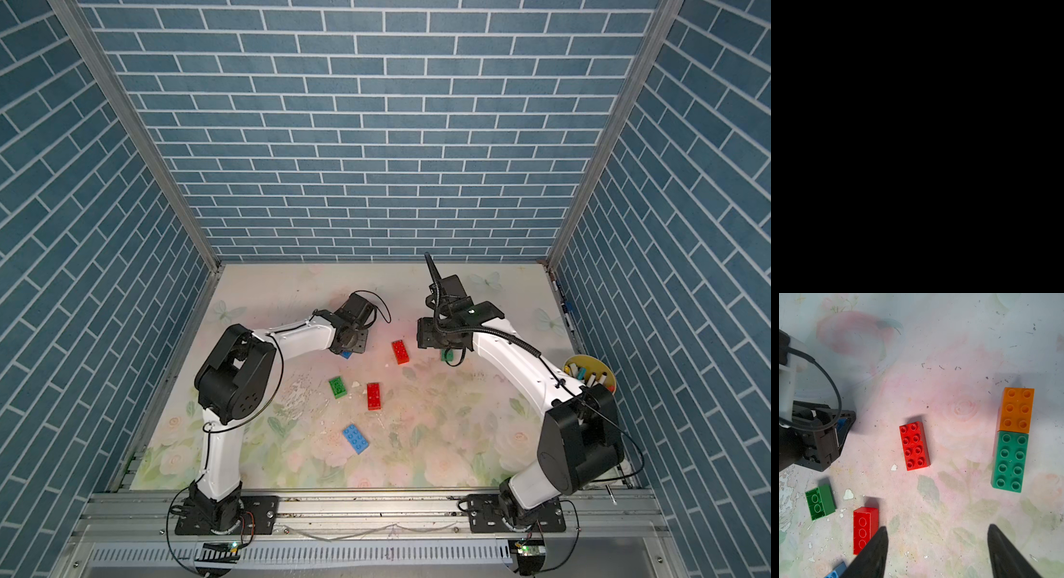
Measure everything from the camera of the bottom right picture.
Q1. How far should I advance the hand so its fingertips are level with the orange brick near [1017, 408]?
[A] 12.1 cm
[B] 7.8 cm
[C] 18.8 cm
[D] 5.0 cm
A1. A

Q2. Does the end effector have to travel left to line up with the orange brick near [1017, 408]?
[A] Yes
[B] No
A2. B

